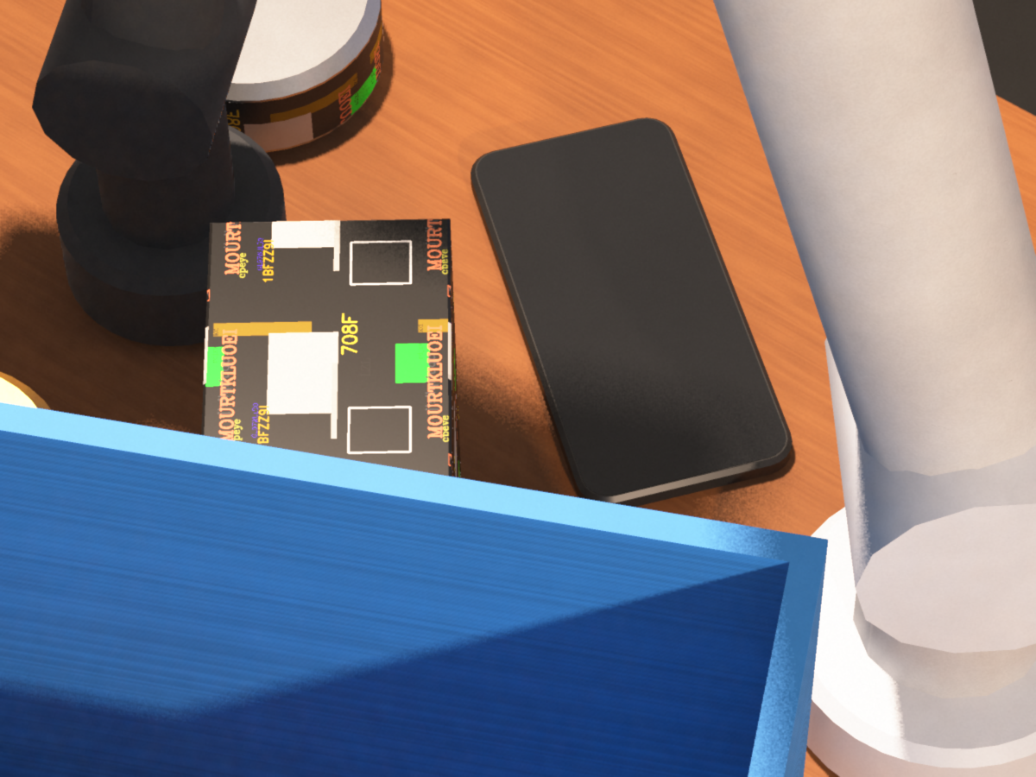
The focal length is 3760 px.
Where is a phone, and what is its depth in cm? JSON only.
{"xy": [629, 314], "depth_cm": 119.4}
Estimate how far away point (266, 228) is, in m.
1.026
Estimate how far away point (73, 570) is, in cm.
96.2
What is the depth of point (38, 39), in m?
1.273
